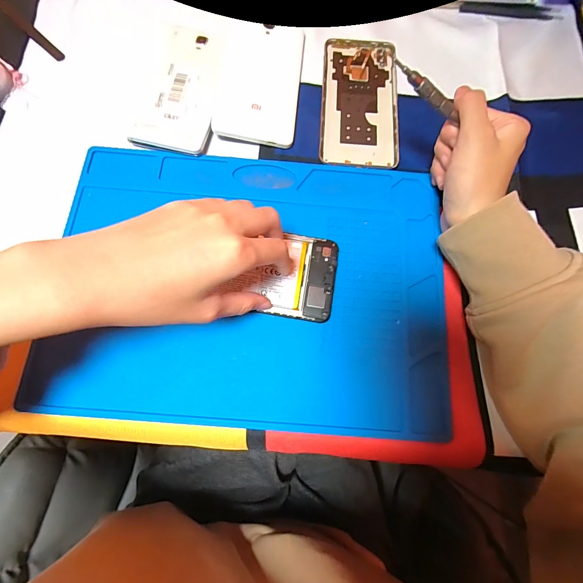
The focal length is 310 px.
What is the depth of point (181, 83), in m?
0.30
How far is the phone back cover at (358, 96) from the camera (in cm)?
31.4
